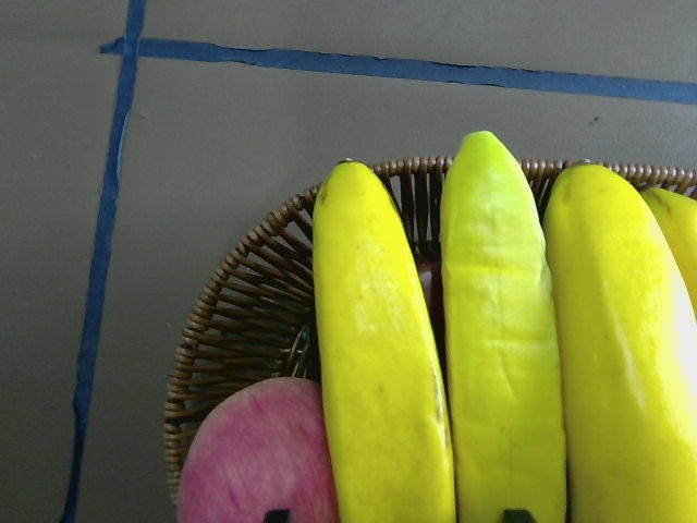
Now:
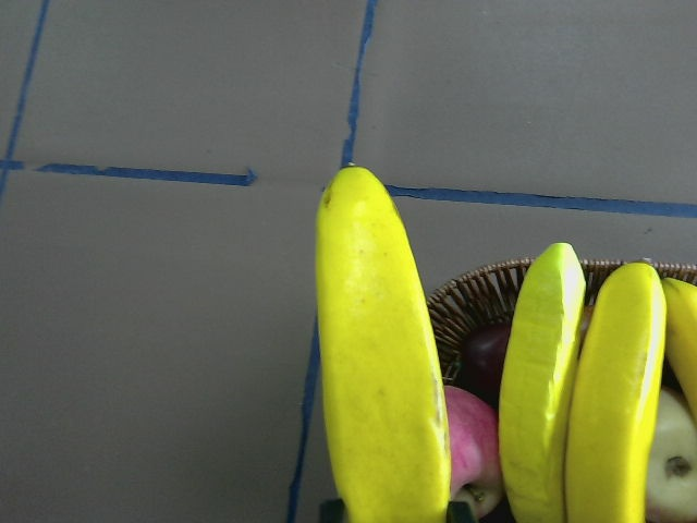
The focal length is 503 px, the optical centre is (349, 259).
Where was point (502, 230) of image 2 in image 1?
[384, 118]
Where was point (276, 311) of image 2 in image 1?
[28, 251]
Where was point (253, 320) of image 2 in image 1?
out of view
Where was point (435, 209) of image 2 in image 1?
[280, 84]
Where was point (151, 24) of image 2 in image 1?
out of view
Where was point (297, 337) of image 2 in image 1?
[65, 292]
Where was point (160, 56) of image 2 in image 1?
out of view
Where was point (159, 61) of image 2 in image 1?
out of view
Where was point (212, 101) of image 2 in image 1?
out of view
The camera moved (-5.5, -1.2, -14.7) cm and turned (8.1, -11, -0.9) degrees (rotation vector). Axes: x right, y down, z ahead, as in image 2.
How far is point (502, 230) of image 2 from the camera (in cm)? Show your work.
Match in image 1: (384, 118)
Lens distortion: small
Corrected for the turn = (384, 118) rotated by (-8.1, 11, 0.9) degrees = (483, 190)
Shift in y = 190 - 230 = -40 px
Pixels from centre = 190 - 259 = -69 px
Depth = (focal length · move down - pixels from centre · move ahead) / shift = (503 · (-1.2) - (-69) · (-14.7)) / (-40) = (-603.6 - 1014.3) / (-40) = -1617.9 / (-40) = 40.4 cm
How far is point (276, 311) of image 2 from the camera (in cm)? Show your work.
Match in image 1: (28, 251)
Lens distortion: small
Corrected for the turn = (28, 251) rotated by (-8.1, 11, 0.9) degrees = (149, 316)
Shift in x = 149 - 276 = -127 px
Pixels from centre = 149 - 349 = -200 px
Depth = (focal length · move right - pixels from centre · move ahead) / shift = (503 · (-5.5) - (-200) · (-14.7)) / (-127) = (-2766.5 - 2940) / (-127) = -5706.5 / (-127) = 44.9 cm
